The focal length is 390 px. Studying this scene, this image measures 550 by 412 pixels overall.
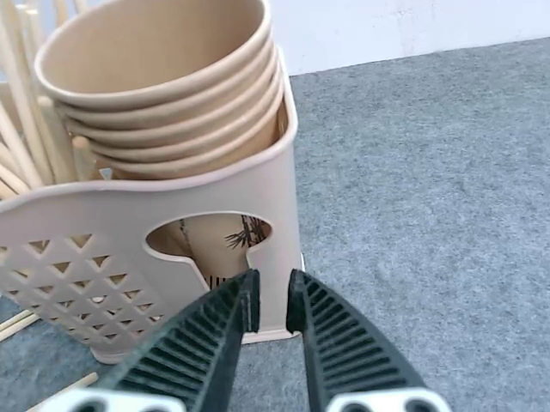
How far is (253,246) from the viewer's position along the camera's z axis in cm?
16.5

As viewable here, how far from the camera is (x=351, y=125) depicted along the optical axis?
0.394m

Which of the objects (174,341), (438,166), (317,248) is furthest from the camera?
(438,166)

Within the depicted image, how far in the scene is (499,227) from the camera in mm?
289

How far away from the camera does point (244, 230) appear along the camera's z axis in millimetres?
160

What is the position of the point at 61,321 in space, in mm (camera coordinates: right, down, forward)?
(-113, 58, 196)

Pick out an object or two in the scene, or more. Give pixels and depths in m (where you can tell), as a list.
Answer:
- basket (103, 240): 0.147 m
- cups (163, 78)

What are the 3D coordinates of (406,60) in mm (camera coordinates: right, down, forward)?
(147, -178, 475)

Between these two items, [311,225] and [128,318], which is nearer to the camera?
[128,318]

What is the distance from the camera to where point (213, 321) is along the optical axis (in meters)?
0.105

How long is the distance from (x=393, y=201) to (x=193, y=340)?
0.250 m

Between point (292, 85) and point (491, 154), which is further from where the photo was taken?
point (292, 85)

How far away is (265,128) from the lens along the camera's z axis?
0.419ft

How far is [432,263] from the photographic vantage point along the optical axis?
0.272 metres

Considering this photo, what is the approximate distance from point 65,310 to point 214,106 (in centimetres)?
13.9

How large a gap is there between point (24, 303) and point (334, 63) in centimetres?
41.0

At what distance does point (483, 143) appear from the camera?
1.167 feet

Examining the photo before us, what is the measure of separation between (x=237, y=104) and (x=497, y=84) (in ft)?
1.326
